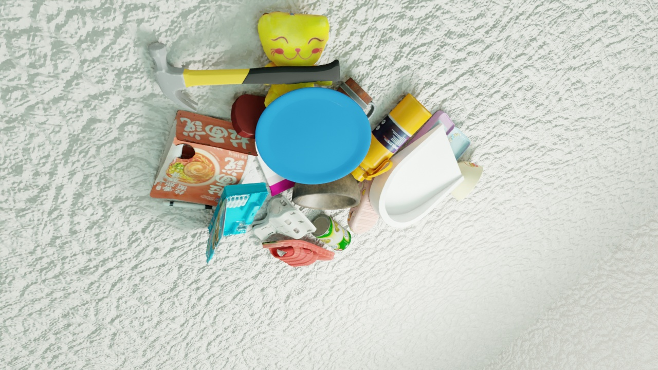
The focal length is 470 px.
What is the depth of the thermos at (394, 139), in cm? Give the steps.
Edge pixels: (418, 101), (356, 180)
True size across the line of sight ≈ 23.8 cm
Size in the image = √((418 - 356)² + (180 - 101)²) = 100 px
Depth = focal length × true size / size in the image = 470 × 23.8 / 100 = 111.9 cm
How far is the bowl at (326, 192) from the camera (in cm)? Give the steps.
Edge pixels: (292, 200), (360, 189)
True size across the line of sight ≈ 16.4 cm
Size in the image = √((360 - 292)² + (200 - 189)²) = 69 px
Depth = focal length × true size / size in the image = 470 × 16.4 / 69 = 111.7 cm
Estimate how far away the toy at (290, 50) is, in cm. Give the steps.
Edge pixels: (266, 13), (266, 106)
True size across the line of sight ≈ 17.6 cm
Size in the image = 106 - 13 = 93 px
Depth = focal length × true size / size in the image = 470 × 17.6 / 93 = 88.9 cm
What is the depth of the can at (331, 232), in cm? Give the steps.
Edge pixels: (313, 219), (347, 246)
True size across the line of sight ≈ 11.9 cm
Size in the image = √((347 - 313)² + (246 - 219)²) = 43 px
Depth = focal length × true size / size in the image = 470 × 11.9 / 43 = 130.1 cm
